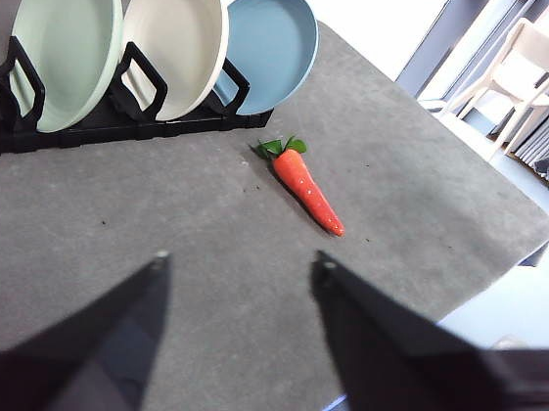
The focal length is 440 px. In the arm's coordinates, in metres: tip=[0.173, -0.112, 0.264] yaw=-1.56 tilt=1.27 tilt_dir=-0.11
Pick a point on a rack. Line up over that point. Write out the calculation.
Rack: pixel (6, 131)
Where the gripper would land: below the picture
Gap right in the picture: about -0.176 m
Gap up in the picture: about 0.309 m
Picture right, in the arm's axes = (cos(yaw), sin(yaw)) = (cos(-1.56), sin(-1.56)) = (0.011, -1.000)
Picture up, in the arm's axes = (-sin(yaw), cos(yaw)) = (1.000, 0.011)
Move = gap right * picture right + gap up * picture up = -0.176 * (0.011, -1.000) + 0.309 * (1.000, 0.011) = (0.307, 0.179) m
Target = tip + move = (0.173, -0.112) + (0.307, 0.179) = (0.480, 0.067) m
Length of the move = sqrt(0.307^2 + 0.179^2) = 0.355 m
Lined up before moving (within 0.02 m)? 0.355 >= 0.02, so no
